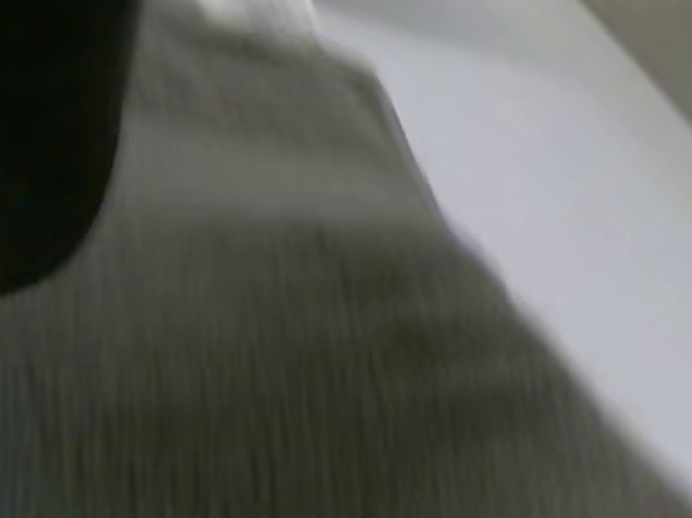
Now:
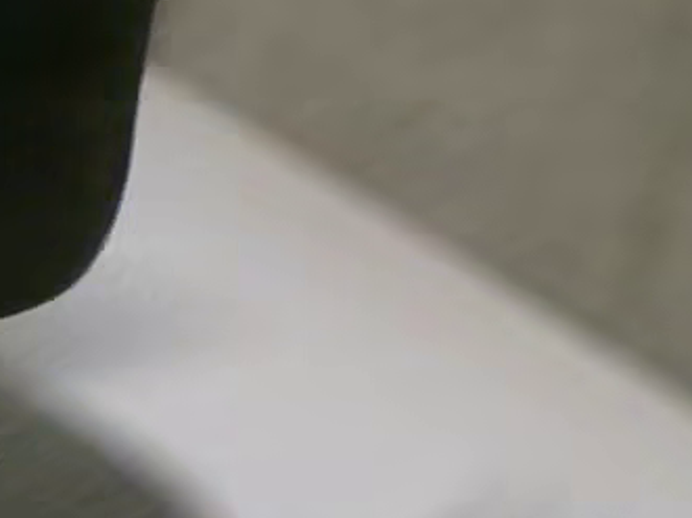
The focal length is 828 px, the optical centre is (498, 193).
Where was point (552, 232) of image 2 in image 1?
out of view
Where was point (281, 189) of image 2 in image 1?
[598, 58]
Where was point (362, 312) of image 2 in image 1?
[657, 192]
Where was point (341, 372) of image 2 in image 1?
[638, 235]
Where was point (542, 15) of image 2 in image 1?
out of view
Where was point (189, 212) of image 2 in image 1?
[525, 47]
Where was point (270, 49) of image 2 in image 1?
out of view
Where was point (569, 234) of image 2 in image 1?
out of view
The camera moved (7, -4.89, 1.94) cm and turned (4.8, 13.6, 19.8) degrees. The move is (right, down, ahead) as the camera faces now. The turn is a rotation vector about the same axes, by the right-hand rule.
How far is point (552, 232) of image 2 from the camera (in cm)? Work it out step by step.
In image 1: out of view, so can't triangulate
Depth: about 69.9 cm
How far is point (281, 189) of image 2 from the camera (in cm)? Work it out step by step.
In image 1: (598, 58)
Lens distortion: small
With the camera's turn undone = (598, 58) rotated by (-4.8, -13.6, -19.8) degrees = (365, 135)
Parallax in x = 365 - 281 = 84 px
Pixels from centre = 365 - 498 = -133 px
Depth = (focal length * move right - pixels from centre * move ahead) / parallax = (828 * 7 - (-133) * 1.94) / 84 = (5796 - (-258.02)) / 84 = 6054.02 / 84 = 72.1 cm
